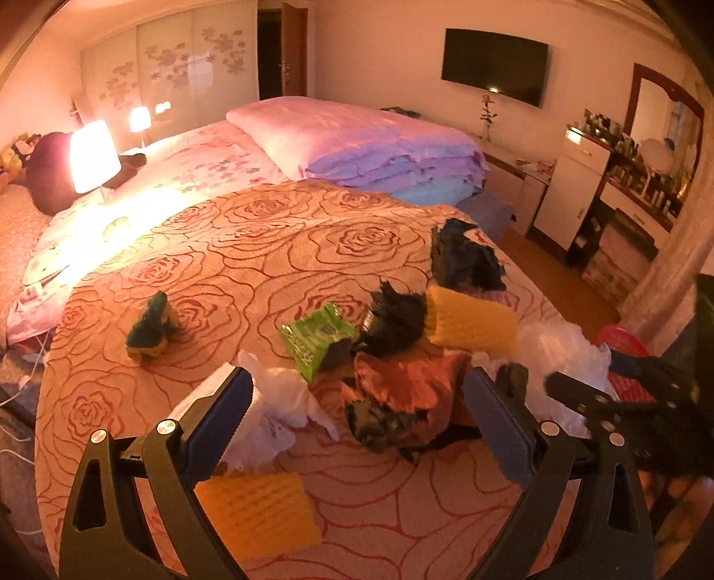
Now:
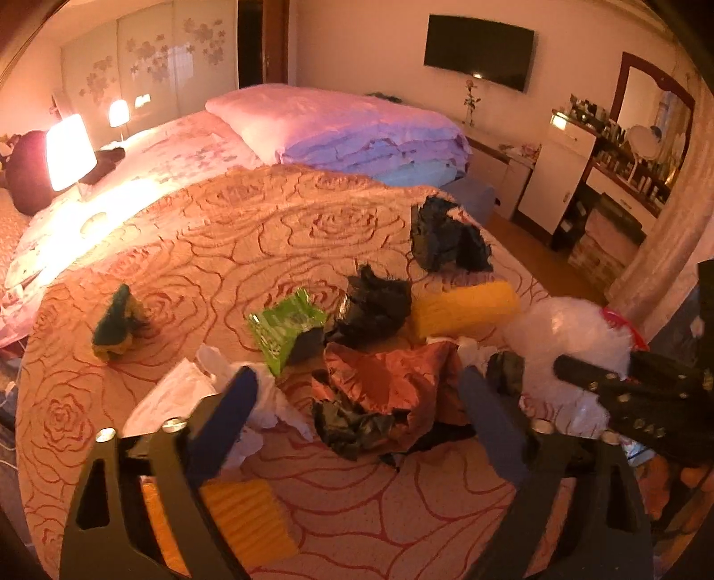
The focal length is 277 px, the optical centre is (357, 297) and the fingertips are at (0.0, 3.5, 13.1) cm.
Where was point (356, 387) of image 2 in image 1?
[383, 390]
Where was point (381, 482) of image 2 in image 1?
[399, 478]
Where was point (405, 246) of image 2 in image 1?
[425, 265]
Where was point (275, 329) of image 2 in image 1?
[307, 338]
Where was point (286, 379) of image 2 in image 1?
[316, 384]
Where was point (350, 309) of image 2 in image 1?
[374, 322]
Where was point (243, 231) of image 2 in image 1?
[273, 245]
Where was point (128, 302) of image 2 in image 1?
[164, 308]
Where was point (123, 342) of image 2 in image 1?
[158, 345]
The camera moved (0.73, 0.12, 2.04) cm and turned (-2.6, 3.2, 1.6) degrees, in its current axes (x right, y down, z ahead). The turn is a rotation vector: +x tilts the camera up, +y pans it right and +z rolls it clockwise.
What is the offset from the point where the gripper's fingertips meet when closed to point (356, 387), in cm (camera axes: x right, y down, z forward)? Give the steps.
In image 1: (383, 390)
Lens distortion: too large to triangulate
Depth by eye ≈ 11.6 cm
Right of the camera = (x - centre x) * depth / focal length = (356 - 357) * 11.6 / 277 = 0.0 cm
Down from the camera = (y - centre y) * depth / focal length = (387 - 297) * 11.6 / 277 = 3.8 cm
From the fingertips = (right, down, depth) - fingertips = (0.0, 3.8, 11.6) - (0.0, 3.5, 13.1) = (0.0, 0.3, -1.5) cm
Is that point where the fingertips would close? yes
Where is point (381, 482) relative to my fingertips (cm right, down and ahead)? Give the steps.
In image 1: (399, 478)
Lens distortion: too large to triangulate
Depth by eye ≈ 13.6 cm
Right of the camera ≈ 1.4 cm
Down from the camera ≈ 10.8 cm
From the fingertips = (right, down, depth) - fingertips = (1.4, 10.8, 13.6) - (0.0, 3.5, 13.1) = (1.4, 7.3, 0.5) cm
Is that point where the fingertips would close? no
